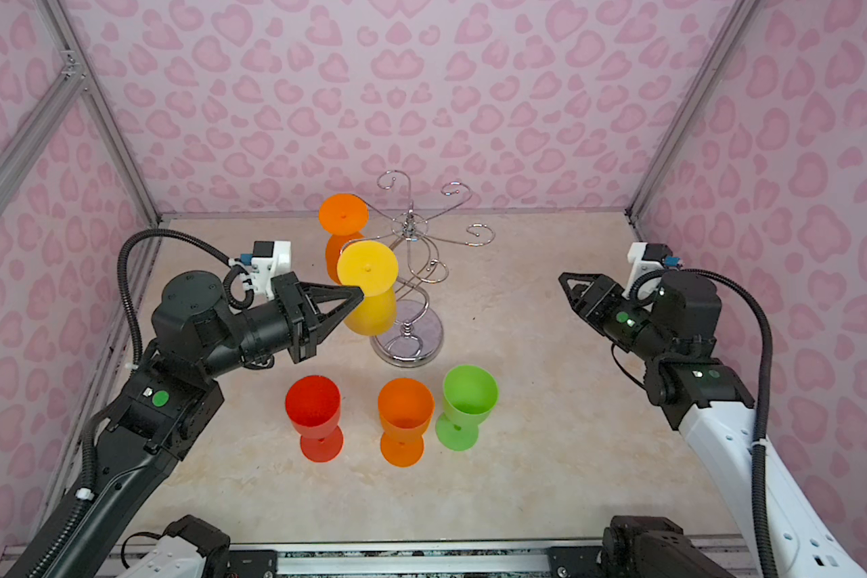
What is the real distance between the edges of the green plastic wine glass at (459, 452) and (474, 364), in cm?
19.7
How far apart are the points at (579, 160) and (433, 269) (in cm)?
53.7
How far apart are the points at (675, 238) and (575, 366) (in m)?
0.412
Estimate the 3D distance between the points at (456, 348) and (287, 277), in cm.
53.9
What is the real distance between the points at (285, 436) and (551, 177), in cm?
82.2
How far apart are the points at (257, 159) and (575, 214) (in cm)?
77.5
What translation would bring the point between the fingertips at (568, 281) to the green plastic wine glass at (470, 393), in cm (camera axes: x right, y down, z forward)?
-14.7, 18.4, 3.4
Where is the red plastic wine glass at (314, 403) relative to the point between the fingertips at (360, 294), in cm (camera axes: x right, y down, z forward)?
-7.5, 18.3, 17.8
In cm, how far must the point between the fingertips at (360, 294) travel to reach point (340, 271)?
3.8
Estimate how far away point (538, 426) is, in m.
0.897
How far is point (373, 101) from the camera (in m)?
1.040
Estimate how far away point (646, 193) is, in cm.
119.8
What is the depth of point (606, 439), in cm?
88.3
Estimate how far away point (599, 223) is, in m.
1.235
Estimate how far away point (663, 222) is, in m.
1.172
